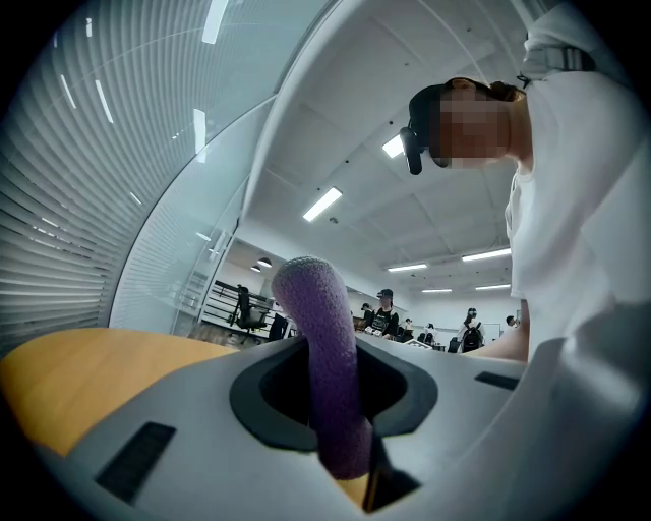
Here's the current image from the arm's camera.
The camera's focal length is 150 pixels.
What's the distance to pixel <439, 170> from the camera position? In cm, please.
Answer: 225
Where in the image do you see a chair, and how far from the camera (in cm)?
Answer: <245, 305>, 277 centimeters
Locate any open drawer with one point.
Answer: not in the image
